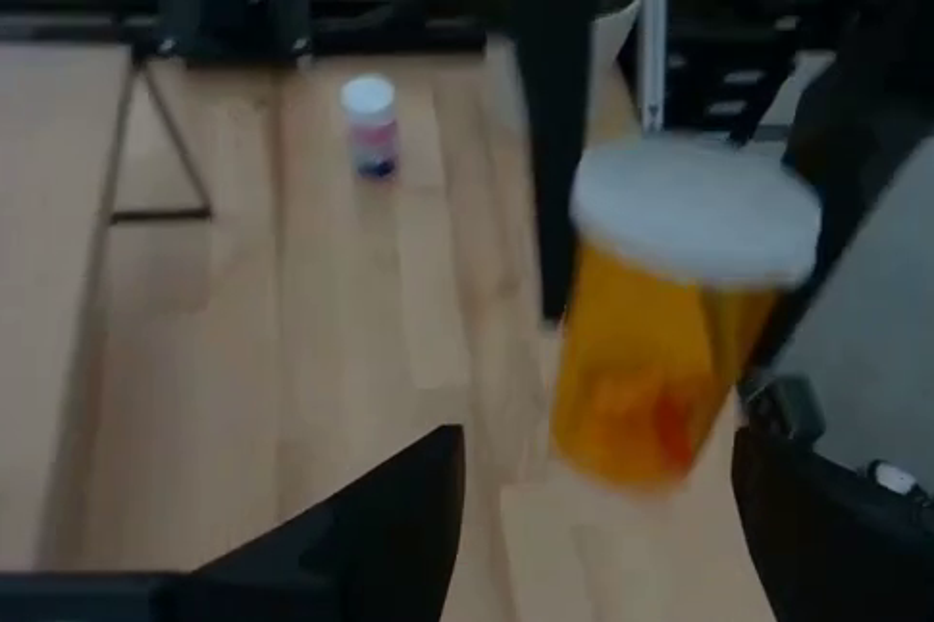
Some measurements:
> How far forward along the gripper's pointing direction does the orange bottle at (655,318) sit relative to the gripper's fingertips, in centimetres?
1.0 centimetres
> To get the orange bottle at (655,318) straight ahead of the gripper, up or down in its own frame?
up
